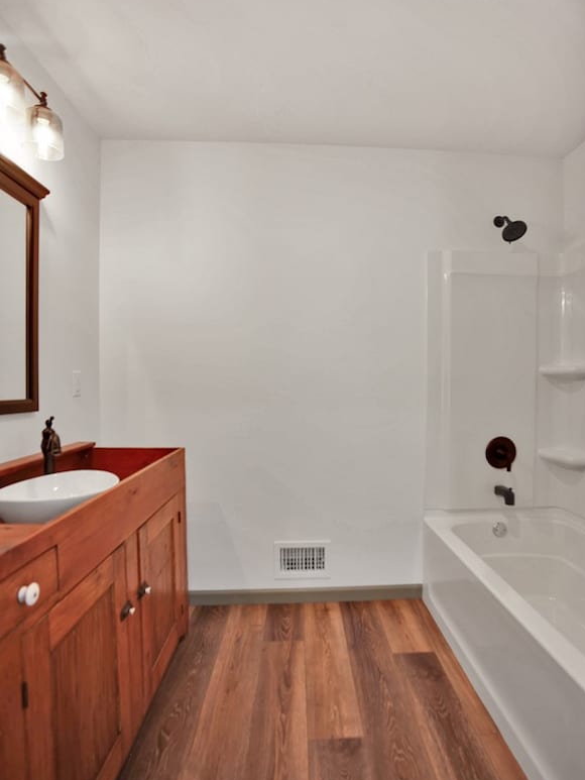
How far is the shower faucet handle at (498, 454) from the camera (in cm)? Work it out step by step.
Edges: (500, 436), (500, 471)
Physical size ≈ 20.0 cm
Size in the image = 471 − 436 = 35 px
Focal length ≈ 470 px
Distance from the camera = focal length × physical size / size in the image = 470 × 20.0 / 35 = 268.6 cm
